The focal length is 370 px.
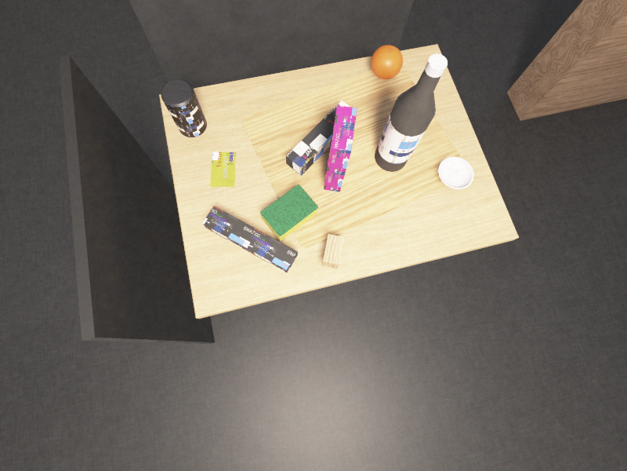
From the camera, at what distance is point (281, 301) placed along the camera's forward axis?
1517 mm

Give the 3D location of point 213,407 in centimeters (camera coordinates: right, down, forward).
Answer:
(-37.4, 64.4, 139.4)

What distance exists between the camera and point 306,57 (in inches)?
45.63

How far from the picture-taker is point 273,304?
151.2cm

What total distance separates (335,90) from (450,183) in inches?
13.94

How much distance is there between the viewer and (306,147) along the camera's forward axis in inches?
32.16

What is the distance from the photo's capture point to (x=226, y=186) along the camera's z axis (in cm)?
82.6

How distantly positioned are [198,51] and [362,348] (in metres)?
1.17

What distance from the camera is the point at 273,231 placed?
774 millimetres

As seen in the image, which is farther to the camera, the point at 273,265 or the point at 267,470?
the point at 267,470

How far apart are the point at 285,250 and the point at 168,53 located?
67.8 centimetres

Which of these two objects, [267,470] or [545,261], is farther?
[545,261]

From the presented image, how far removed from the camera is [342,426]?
4.575ft

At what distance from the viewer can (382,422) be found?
4.606ft

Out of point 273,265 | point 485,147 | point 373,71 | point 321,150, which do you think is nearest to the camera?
point 273,265

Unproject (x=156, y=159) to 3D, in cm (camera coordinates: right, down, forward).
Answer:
(-70.6, -34.0, 167.1)

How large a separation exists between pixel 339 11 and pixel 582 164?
143.4 centimetres

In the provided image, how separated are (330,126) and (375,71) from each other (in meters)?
0.19

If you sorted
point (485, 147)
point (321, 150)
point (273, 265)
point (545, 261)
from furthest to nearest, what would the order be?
point (485, 147), point (545, 261), point (321, 150), point (273, 265)

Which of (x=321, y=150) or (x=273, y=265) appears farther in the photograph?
(x=321, y=150)

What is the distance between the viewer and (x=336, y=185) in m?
0.80

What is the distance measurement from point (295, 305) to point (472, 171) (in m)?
0.91

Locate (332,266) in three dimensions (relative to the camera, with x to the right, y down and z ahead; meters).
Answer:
(0.040, 0.064, 0.768)
